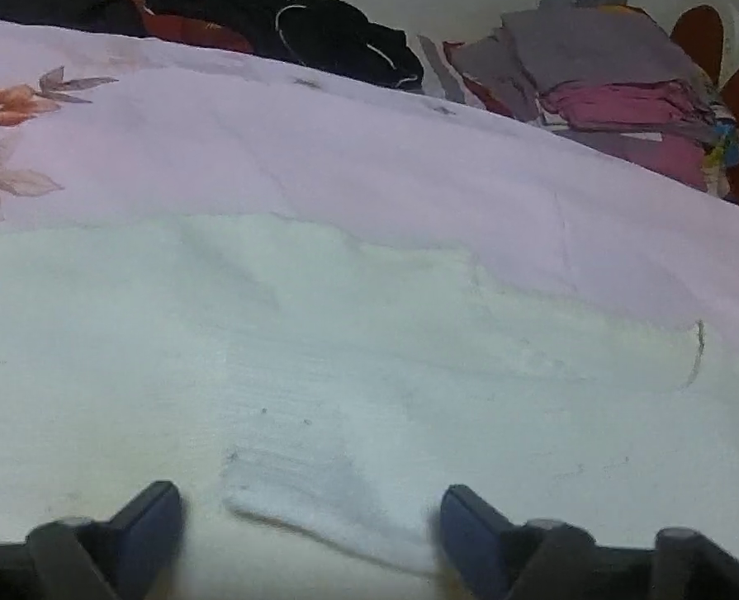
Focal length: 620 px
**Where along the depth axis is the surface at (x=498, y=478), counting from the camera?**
19.8 centimeters

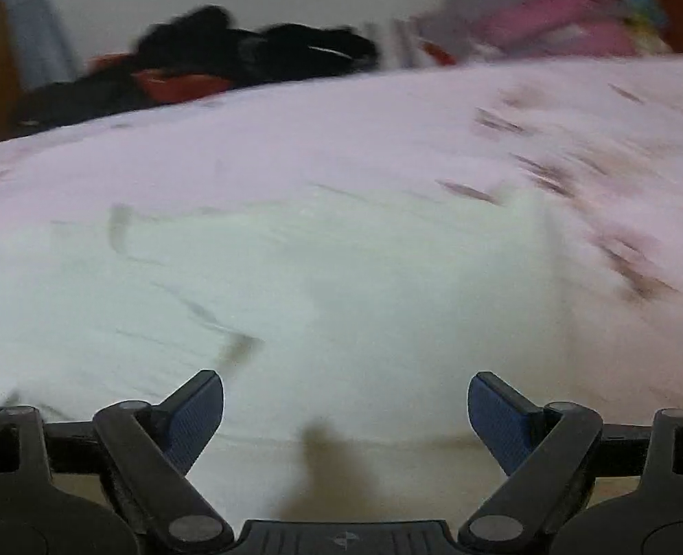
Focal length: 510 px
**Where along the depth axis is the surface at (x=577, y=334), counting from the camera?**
23.1 centimeters

